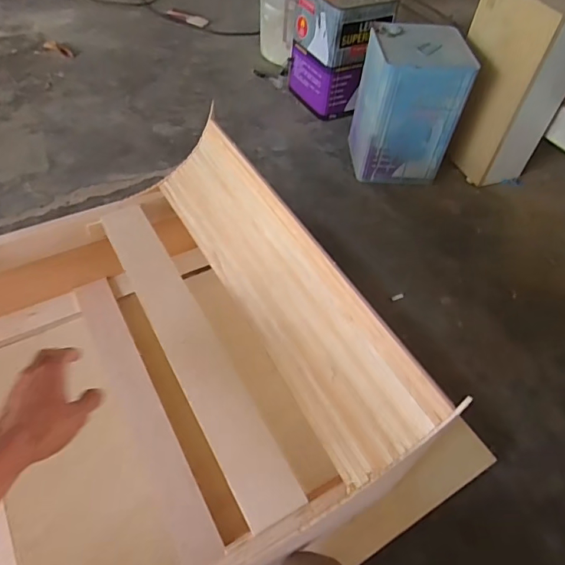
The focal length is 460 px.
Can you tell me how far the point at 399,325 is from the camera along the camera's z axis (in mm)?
1089

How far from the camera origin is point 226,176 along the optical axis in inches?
32.02

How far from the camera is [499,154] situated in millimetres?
1260

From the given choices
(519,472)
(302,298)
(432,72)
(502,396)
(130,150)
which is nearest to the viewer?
(302,298)

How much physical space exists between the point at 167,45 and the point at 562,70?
1.400 meters

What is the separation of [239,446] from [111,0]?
7.120 ft

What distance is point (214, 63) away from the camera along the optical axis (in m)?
1.733

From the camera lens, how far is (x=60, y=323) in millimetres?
933

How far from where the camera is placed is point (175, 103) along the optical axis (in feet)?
5.034

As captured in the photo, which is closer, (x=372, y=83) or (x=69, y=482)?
(x=69, y=482)

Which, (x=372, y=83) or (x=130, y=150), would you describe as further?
(x=130, y=150)

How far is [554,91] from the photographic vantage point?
44.61 inches

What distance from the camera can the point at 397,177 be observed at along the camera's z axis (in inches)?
52.49

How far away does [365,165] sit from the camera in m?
1.306

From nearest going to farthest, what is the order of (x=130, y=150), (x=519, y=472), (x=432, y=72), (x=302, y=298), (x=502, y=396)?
(x=302, y=298), (x=519, y=472), (x=502, y=396), (x=432, y=72), (x=130, y=150)

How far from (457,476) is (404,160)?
823 mm

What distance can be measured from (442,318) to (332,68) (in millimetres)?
834

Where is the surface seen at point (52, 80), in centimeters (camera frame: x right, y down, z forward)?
(-79.0, -69.5, 159.7)

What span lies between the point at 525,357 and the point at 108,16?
2037 millimetres

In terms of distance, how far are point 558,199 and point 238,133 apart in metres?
0.955

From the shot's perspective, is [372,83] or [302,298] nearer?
[302,298]

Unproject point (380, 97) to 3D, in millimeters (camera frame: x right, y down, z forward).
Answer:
(243, -457, 1149)

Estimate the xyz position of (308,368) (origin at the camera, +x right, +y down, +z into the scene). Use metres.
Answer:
(0.037, 0.120, 0.647)
